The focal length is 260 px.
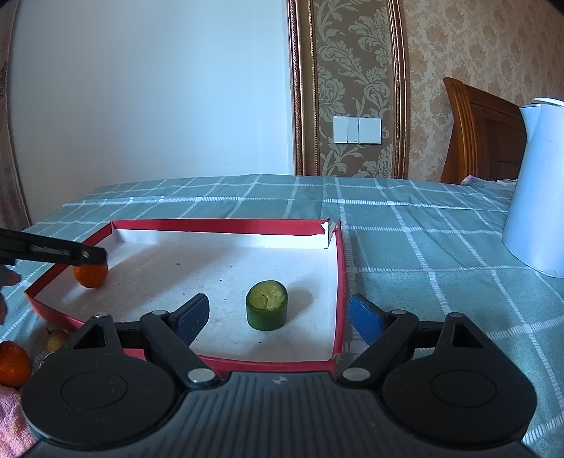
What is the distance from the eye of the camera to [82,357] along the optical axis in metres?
0.051

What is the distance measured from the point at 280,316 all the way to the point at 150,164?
860 millimetres

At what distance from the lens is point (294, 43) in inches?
25.36

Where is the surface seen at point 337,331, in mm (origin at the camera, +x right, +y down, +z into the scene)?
(37, 62, 158)

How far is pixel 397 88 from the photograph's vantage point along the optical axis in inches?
29.25

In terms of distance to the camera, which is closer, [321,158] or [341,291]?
[341,291]

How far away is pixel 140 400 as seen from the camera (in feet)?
0.144

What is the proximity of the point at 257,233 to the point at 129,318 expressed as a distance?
0.172 metres

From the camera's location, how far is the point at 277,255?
296 mm

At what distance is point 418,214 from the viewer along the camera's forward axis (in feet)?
1.297

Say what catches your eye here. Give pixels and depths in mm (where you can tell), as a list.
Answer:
- white kettle (536, 197)
- green checked tablecloth (423, 247): 303 mm

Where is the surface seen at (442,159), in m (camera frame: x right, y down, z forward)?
(0.682, -0.317, 0.922)

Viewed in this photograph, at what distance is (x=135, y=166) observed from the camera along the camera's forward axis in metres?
0.840

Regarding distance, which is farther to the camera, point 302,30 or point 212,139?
point 212,139

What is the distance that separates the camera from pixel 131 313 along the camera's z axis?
0.215m

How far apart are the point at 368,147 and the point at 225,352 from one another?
82.2 cm

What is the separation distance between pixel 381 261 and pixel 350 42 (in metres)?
0.763

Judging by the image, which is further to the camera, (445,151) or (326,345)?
(445,151)
